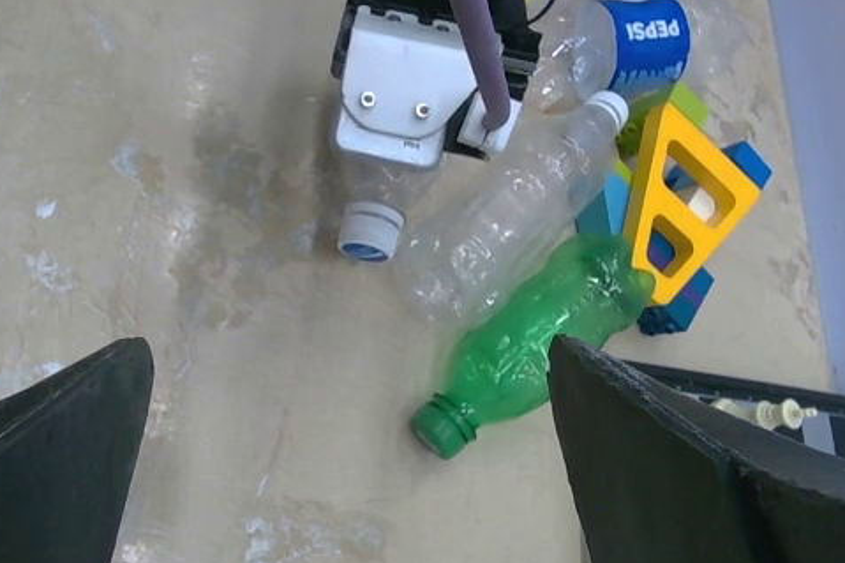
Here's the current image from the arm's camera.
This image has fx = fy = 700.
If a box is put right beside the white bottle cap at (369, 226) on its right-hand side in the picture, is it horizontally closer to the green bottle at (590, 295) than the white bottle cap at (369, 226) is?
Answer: yes
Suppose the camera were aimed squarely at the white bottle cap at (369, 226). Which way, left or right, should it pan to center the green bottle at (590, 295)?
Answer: right
